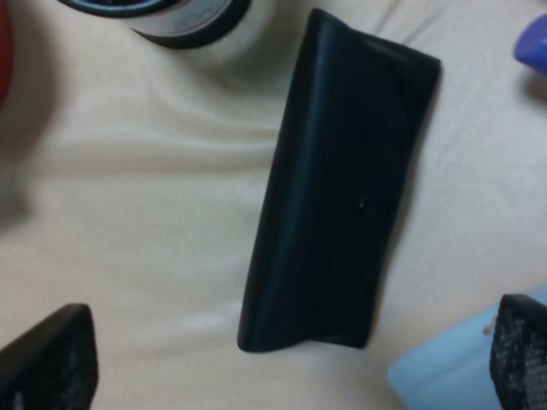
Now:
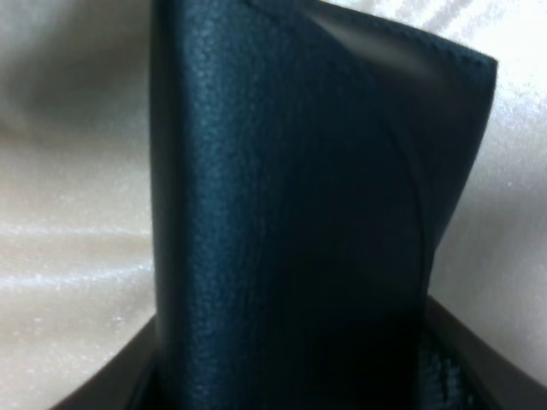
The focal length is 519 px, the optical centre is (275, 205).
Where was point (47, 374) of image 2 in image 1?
[234, 196]
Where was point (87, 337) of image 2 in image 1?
[253, 179]
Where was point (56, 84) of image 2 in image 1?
[254, 68]
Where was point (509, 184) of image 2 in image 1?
[448, 118]
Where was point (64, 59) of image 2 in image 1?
[258, 59]
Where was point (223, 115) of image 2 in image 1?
[315, 61]
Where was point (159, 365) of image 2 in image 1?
[288, 152]
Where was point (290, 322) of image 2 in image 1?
[335, 139]
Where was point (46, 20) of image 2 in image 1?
[253, 44]
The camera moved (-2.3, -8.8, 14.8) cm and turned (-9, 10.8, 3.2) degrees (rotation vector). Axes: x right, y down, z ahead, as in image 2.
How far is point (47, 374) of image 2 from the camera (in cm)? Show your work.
Same point in image 1: (234, 196)
Lens distortion: small
Corrected for the turn = (234, 196) rotated by (9, -10.8, -3.2) degrees = (128, 117)
Shift in y = 117 − 374 = -257 px
Pixels from centre = 117 − 205 = -88 px
Depth = (focal length × move down − pixels from centre × move ahead) / shift = (519 × (-8.8) − (-88) × 14.8) / (-257) = (-4567.2 − (-1302.4)) / (-257) = -3264.8 / (-257) = 12.7 cm
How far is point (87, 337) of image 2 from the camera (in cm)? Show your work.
Same point in image 1: (253, 179)
Lens distortion: small
Corrected for the turn = (253, 179) rotated by (9, -10.8, -3.2) degrees = (147, 98)
Shift in y = 98 − 337 = -239 px
Pixels from centre = 98 − 205 = -107 px
Depth = (focal length × move down − pixels from centre × move ahead) / shift = (519 × (-8.8) − (-107) × 14.8) / (-239) = (-4567.2 − (-1583.6)) / (-239) = -2983.6 / (-239) = 12.5 cm
